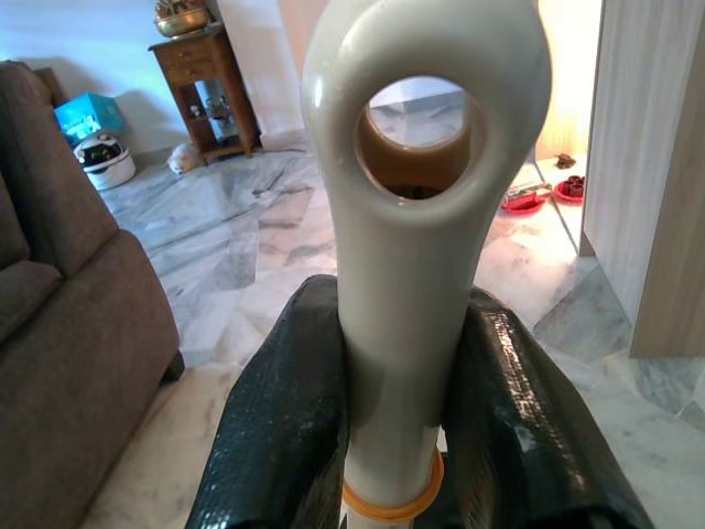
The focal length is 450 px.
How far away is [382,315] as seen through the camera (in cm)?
6.6

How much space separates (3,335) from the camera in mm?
785

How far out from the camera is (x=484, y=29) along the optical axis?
0.081m

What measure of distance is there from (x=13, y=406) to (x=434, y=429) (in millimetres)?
961

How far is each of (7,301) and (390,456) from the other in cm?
94.1

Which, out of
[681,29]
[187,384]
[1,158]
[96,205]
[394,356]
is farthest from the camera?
[187,384]

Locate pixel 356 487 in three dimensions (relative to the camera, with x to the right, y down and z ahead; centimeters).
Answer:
(0.0, 4.6, 9.1)

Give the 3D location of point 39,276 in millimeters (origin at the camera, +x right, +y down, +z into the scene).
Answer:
(-596, 25, 838)

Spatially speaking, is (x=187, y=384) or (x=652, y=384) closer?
(x=652, y=384)

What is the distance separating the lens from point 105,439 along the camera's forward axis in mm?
942

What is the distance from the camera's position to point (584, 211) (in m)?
1.214

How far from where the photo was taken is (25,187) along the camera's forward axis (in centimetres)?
83.4

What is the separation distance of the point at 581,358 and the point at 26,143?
1.223 metres

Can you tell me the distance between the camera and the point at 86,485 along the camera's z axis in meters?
0.894

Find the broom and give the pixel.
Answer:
(424, 220)

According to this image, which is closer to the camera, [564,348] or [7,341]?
[7,341]

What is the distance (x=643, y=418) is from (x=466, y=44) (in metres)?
1.014

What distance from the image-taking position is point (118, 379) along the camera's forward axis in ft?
3.208
